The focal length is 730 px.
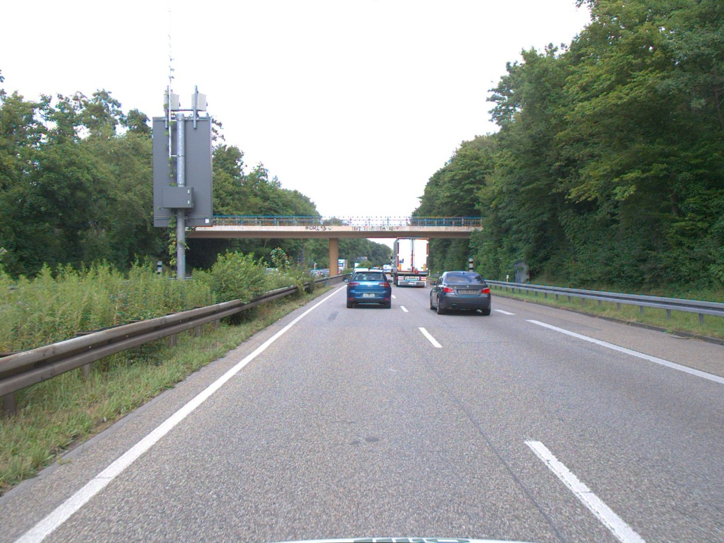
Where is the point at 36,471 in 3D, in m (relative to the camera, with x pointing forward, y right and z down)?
(5.43, -2.40, 1.40)

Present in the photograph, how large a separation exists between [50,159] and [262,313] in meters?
23.8

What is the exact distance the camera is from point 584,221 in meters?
39.6

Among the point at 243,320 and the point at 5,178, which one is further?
the point at 5,178

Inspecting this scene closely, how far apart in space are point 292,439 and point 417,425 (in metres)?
1.33

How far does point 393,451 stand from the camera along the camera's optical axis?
6239 millimetres

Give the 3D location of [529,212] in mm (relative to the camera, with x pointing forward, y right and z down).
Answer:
(43112, 9924, -3308)

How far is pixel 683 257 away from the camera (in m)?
26.9

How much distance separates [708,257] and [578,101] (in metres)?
7.31

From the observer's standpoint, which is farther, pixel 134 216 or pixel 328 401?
pixel 134 216

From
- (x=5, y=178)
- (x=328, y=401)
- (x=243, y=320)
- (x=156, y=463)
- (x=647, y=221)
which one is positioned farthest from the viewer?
(x=5, y=178)

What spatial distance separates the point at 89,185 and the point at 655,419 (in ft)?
132

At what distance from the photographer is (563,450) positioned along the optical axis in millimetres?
6316

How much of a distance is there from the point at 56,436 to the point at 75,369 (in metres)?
1.52

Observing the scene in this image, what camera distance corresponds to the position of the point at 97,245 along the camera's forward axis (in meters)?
53.9

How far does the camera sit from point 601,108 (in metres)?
25.3

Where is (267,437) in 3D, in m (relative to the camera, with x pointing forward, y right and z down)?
(6.66, -0.86, 1.43)

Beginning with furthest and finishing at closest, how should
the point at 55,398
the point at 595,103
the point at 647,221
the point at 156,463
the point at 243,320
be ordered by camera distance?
the point at 647,221
the point at 595,103
the point at 243,320
the point at 55,398
the point at 156,463

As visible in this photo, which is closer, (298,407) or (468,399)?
(298,407)

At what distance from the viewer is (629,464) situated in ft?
19.0

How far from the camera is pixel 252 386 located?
9547 mm

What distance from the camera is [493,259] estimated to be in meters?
62.9

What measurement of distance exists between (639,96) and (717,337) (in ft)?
34.6
